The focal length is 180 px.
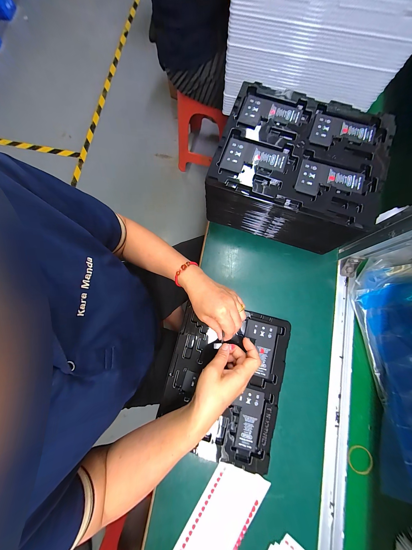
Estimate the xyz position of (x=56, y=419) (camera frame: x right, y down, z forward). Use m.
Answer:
(-0.147, 0.142, 0.181)

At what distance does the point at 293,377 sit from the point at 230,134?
0.47m

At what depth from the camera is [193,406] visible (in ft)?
0.88

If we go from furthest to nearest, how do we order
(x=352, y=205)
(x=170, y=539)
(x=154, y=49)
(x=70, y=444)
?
(x=154, y=49), (x=170, y=539), (x=352, y=205), (x=70, y=444)

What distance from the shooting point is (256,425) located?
348 mm

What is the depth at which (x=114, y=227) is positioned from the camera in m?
0.33

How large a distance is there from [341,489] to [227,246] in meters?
0.51

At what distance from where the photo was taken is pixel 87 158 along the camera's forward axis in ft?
4.30

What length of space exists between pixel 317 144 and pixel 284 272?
23.8 cm

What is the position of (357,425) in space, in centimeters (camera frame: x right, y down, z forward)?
(29.1, 29.1, 35.6)

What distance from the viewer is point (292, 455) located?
0.34 meters

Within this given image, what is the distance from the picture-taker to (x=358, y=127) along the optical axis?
0.32 metres

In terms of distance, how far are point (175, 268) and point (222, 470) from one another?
383 millimetres

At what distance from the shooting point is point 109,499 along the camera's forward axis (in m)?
0.27

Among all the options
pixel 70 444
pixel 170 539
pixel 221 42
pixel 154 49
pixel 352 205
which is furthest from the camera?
pixel 154 49

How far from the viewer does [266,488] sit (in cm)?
32.8

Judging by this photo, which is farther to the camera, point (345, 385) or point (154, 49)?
point (154, 49)

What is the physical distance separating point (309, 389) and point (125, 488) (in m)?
0.34

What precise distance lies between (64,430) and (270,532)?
1.370ft

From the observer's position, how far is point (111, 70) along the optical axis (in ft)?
4.68

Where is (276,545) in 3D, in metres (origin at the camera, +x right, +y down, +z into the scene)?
(0.122, 0.468, 0.319)

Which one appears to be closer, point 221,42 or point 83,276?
point 83,276
